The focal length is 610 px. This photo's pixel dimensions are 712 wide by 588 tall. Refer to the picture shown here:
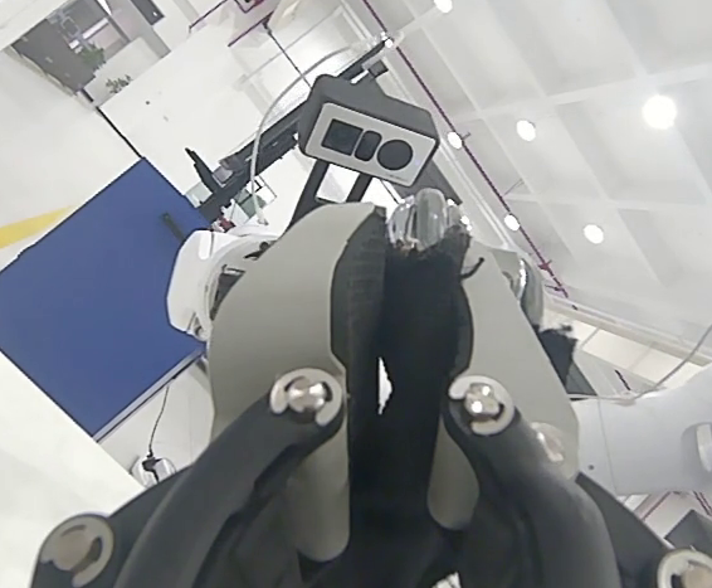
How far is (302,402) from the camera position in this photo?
90mm

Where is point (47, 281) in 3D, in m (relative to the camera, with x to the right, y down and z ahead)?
(-0.684, -0.027, 1.324)

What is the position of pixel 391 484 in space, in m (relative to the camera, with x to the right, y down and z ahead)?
(0.007, 0.038, 0.122)

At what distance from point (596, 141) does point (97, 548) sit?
5.446m

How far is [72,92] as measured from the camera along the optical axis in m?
5.903

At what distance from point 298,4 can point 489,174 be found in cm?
283.2

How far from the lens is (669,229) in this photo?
4.885 m

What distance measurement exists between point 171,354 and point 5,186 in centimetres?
253.3

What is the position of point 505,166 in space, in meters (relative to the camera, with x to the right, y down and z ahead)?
(1.619, -1.379, 6.456)

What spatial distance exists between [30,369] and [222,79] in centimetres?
556.1

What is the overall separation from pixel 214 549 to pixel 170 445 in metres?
2.504

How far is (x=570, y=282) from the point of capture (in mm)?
6716

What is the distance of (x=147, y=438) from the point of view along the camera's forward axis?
2.255 m

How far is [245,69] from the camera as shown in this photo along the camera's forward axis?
20.770 ft

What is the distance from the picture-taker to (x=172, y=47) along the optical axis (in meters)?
6.178

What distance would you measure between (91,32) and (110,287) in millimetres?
5601

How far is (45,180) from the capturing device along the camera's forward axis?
391.2 cm

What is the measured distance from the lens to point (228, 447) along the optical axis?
0.279 ft
